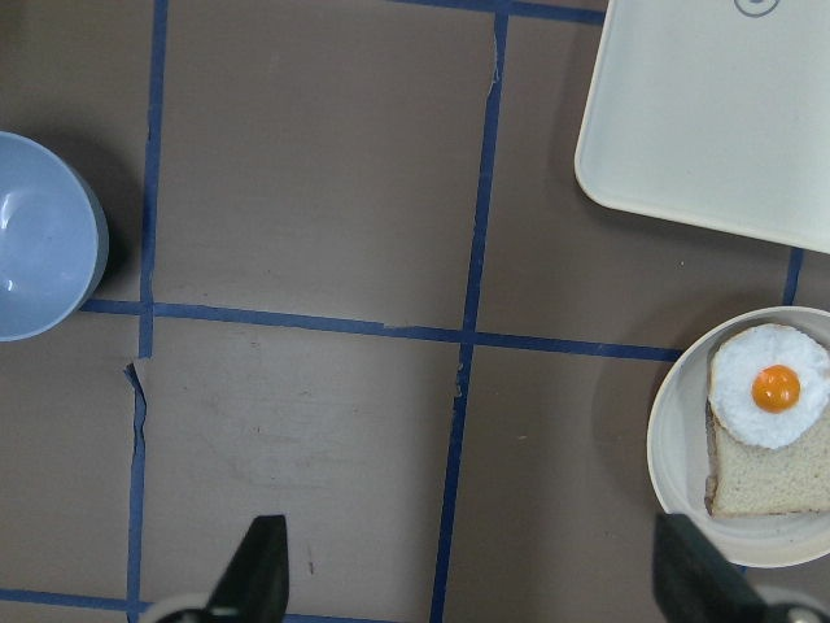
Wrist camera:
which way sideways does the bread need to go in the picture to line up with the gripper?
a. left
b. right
a.
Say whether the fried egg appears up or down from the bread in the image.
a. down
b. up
b.
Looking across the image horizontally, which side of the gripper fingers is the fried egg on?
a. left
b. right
b.
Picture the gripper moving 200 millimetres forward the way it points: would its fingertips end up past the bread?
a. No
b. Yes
a.
